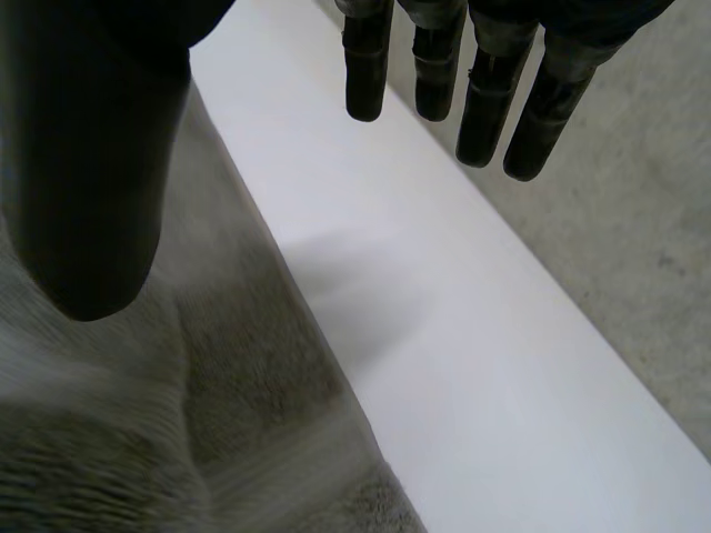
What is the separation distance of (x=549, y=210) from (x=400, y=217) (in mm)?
237

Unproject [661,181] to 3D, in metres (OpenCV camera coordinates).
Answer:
(0.329, -0.086, 0.460)

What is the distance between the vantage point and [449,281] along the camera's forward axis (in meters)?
0.38

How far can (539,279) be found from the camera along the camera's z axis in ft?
1.67

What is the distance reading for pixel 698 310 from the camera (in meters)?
0.47

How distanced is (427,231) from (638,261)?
0.866 feet

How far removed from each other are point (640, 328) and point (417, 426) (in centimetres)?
39.0

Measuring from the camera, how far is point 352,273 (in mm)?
313

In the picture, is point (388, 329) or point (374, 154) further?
point (374, 154)

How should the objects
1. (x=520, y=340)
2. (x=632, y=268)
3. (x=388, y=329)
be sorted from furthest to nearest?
(x=632, y=268) → (x=520, y=340) → (x=388, y=329)

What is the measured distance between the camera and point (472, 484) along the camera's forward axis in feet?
0.82

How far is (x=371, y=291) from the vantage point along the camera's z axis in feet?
1.02

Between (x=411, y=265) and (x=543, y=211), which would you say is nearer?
(x=411, y=265)

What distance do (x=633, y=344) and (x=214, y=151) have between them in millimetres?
506

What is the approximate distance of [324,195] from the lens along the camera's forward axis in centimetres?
35.0

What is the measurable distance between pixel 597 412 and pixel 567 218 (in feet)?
0.76

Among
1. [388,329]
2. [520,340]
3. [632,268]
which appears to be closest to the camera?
[388,329]

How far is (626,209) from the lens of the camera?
0.48 m

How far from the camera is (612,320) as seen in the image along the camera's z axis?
518 mm

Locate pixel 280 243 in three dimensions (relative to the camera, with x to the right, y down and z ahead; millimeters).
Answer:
(-47, -13, 291)

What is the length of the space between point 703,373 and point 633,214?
0.19 meters

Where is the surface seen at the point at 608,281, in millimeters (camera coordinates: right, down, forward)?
(302, 22, 512)

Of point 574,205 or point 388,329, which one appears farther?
point 574,205
